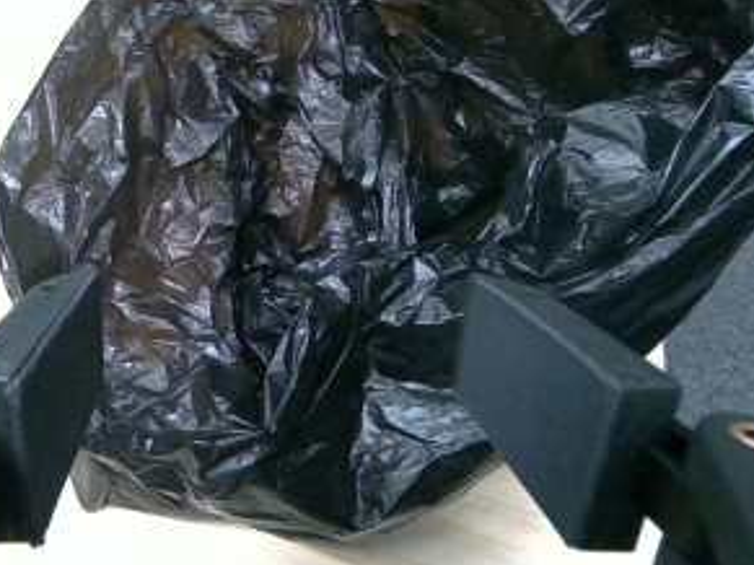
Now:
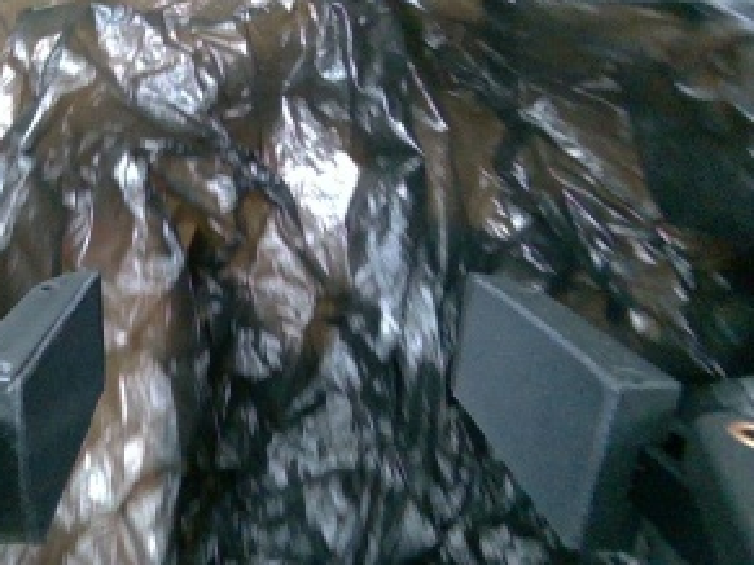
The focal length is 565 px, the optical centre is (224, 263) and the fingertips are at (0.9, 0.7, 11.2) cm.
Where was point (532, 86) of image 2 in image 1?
[459, 53]
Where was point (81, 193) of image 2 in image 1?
[178, 74]
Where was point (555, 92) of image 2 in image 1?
[473, 54]
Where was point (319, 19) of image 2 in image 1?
[320, 10]
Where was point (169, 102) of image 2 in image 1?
[230, 37]
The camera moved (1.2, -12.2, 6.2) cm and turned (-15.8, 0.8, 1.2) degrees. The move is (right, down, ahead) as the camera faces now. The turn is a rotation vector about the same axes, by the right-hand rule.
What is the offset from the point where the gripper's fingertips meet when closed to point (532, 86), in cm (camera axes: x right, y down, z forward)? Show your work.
Same point in image 1: (459, 53)
Lens distortion: small
With the camera's turn undone = (459, 53) rotated by (15.8, -0.8, -1.2) degrees = (480, -154)
Shift in y = -154 - 86 = -240 px
Pixels from centre = -154 - 263 = -417 px
Depth = (focal length · move down - pixels from centre · move ahead) / shift = (565 · (-12.2) - (-417) · 6.2) / (-240) = (-6893 - (-2585.4)) / (-240) = -4307.6 / (-240) = 17.9 cm
Right of the camera = (x - centre x) · depth / focal length = (532 - 224) · 17.9 / 565 = 9.8 cm
Down from the camera = (y - centre y) · depth / focal length = (86 - 263) · 17.9 / 565 = -5.6 cm
Offset = (right, down, depth) - fingertips = (9.8, -5.6, 17.9) - (0.9, 0.7, 11.2) = (8.9, -6.3, 6.7) cm
Between the fingers? no
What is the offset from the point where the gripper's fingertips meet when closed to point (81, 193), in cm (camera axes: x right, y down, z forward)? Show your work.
Same point in image 1: (178, 74)
Lens distortion: small
With the camera's turn undone = (178, 74) rotated by (15.8, -0.8, -1.2) degrees = (156, -121)
Shift in y = -121 - 193 = -314 px
Pixels from centre = -121 - 263 = -384 px
Depth = (focal length · move down - pixels from centre · move ahead) / shift = (565 · (-12.2) - (-384) · 6.2) / (-314) = (-6893 - (-2380.8)) / (-314) = -4512.2 / (-314) = 14.4 cm
Right of the camera = (x - centre x) · depth / focal length = (81 - 224) · 14.4 / 565 = -3.6 cm
Down from the camera = (y - centre y) · depth / focal length = (193 - 263) · 14.4 / 565 = -1.8 cm
Offset = (right, down, depth) - fingertips = (-3.6, -1.8, 14.4) - (0.9, 0.7, 11.2) = (-4.5, -2.5, 3.2) cm
Between the fingers? no
